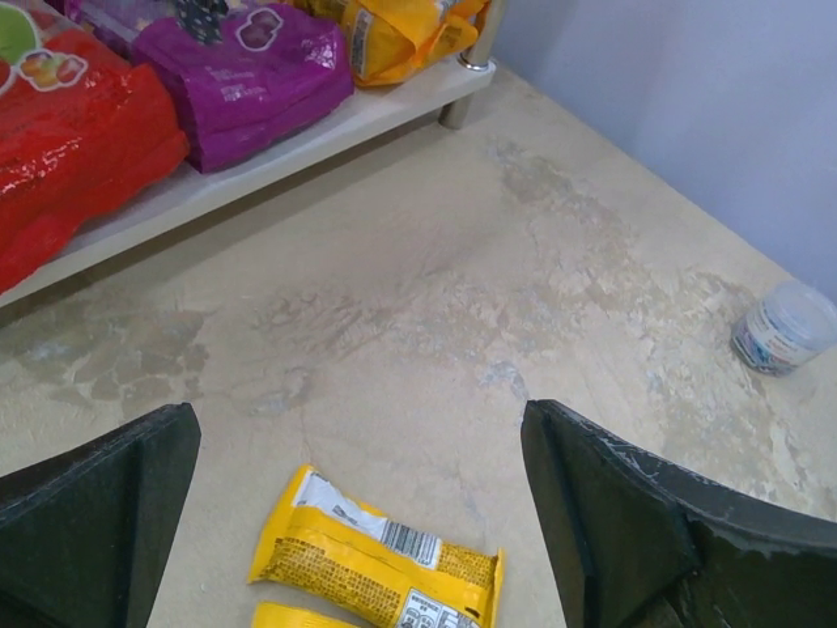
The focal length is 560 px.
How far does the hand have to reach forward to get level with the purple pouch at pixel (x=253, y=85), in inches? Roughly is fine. 9 in
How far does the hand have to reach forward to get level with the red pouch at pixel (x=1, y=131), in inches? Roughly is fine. 6 in
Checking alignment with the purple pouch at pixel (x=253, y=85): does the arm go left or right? Left
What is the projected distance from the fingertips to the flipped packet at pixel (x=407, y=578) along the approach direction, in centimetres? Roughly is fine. 1 cm
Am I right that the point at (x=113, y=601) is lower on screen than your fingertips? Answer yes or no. Yes
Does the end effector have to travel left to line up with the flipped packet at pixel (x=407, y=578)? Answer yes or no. No
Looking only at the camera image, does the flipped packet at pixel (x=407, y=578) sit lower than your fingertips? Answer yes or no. Yes
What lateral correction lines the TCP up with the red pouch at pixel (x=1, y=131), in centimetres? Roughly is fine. Left 16 cm
